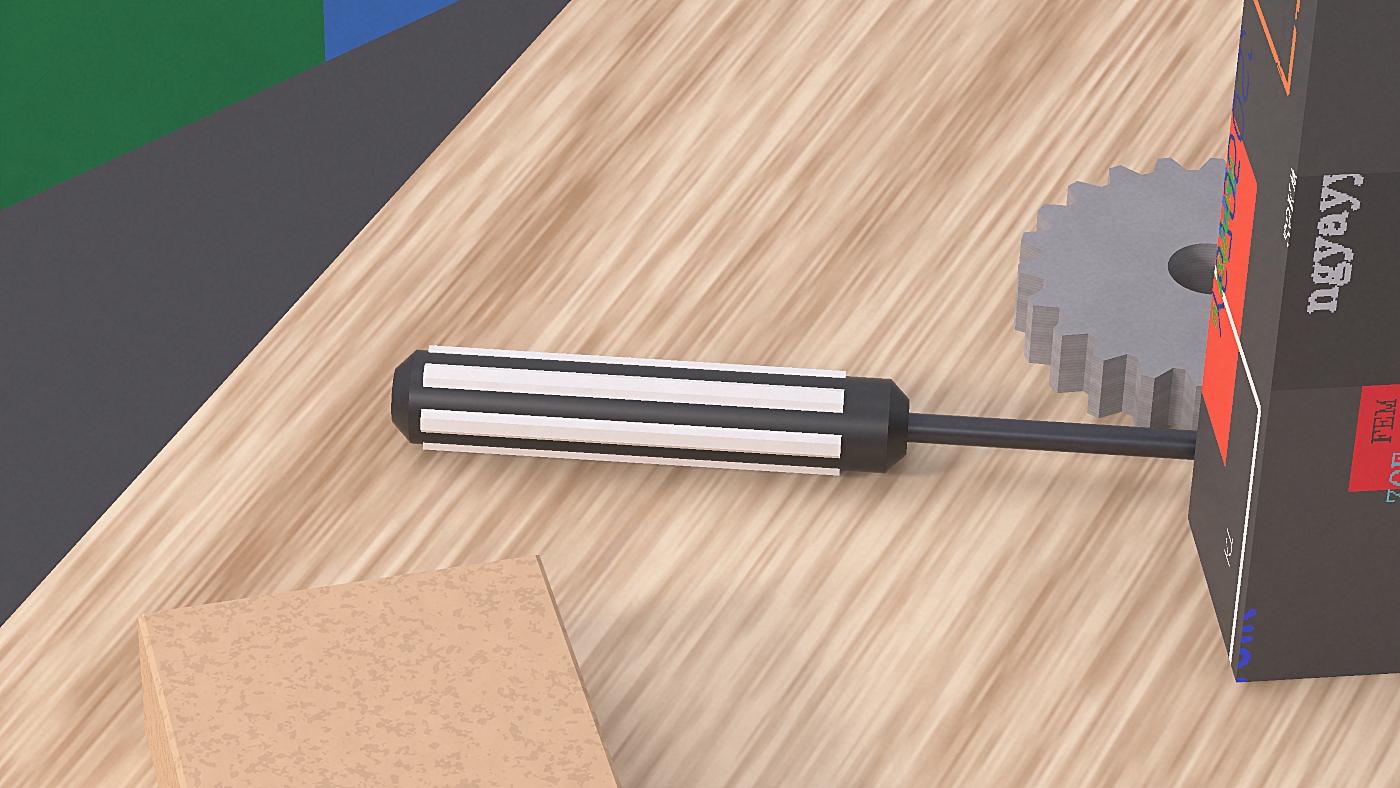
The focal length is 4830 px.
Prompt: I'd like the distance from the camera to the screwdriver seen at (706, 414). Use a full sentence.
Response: The image puts the screwdriver seen at (706, 414) at a depth of 73.3 cm.

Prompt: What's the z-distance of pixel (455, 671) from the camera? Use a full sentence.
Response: Pixel (455, 671) has a depth from the camera of 66.9 cm.

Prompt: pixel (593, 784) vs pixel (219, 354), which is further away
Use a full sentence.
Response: Between pixel (593, 784) and pixel (219, 354), the object deeper in the scene is pixel (219, 354).

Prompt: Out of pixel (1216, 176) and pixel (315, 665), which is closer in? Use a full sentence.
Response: Comparing how far pixel (1216, 176) and pixel (315, 665) are from the camera, the nearer is pixel (315, 665).

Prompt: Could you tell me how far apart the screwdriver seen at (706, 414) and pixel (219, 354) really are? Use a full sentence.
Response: The direct distance between the screwdriver seen at (706, 414) and pixel (219, 354) works out to 8.3 cm.

